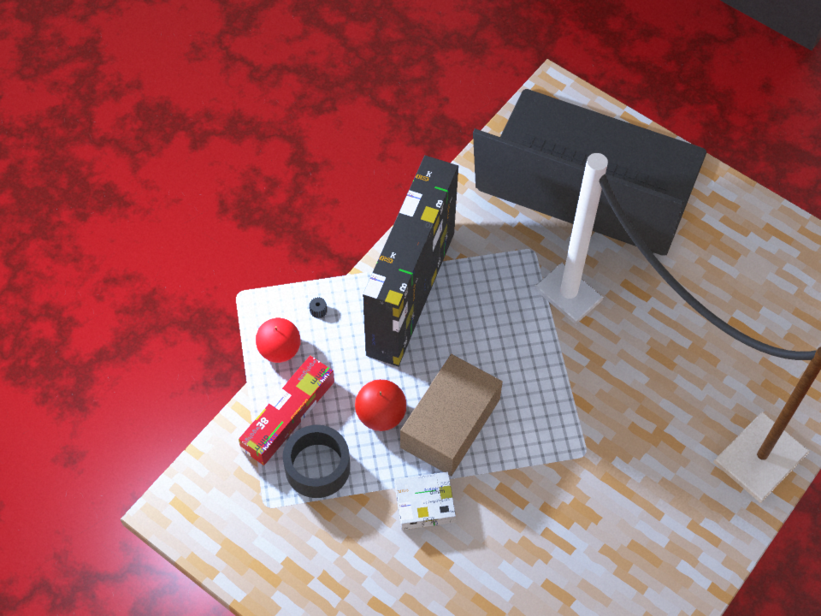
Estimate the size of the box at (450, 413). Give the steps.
Real size ≈ 16.6 cm
Opposite edges: (421, 460), (479, 368)
Size in pixels = √((479 - 421)² + (460 - 368)²) = 109 px
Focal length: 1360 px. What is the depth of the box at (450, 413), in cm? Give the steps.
Depth = focal length · real size / size in pixels = 1360 · 16.6 / 109 = 207.1 cm
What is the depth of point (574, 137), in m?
2.394
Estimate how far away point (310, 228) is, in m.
3.037
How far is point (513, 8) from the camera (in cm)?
335.2
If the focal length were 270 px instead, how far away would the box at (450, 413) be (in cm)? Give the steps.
Depth = focal length · real size / size in pixels = 270 · 16.6 / 109 = 41.1 cm
